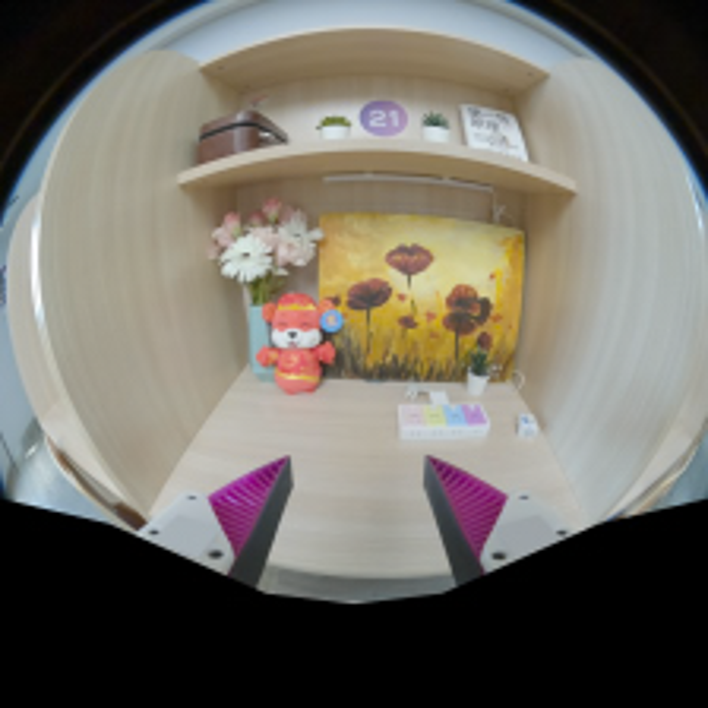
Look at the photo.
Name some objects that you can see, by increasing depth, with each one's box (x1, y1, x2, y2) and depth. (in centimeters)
- small potted plant: [424, 111, 449, 142]; 35.5 cm
- small potted plant: [316, 117, 351, 139]; 38.3 cm
- small white box: [515, 414, 537, 439]; 47.9 cm
- pink and white flower: [221, 212, 243, 237]; 50.2 cm
- pink and white flower: [262, 196, 284, 224]; 52.2 cm
- pink and white flower: [209, 224, 234, 259]; 52.3 cm
- pink and white flower: [247, 212, 266, 228]; 55.3 cm
- small potted plant: [468, 332, 493, 395]; 60.5 cm
- red plush toy: [256, 294, 335, 395]; 60.8 cm
- yellow poppy painting: [319, 212, 525, 382]; 61.3 cm
- blue vase: [250, 307, 275, 382]; 61.5 cm

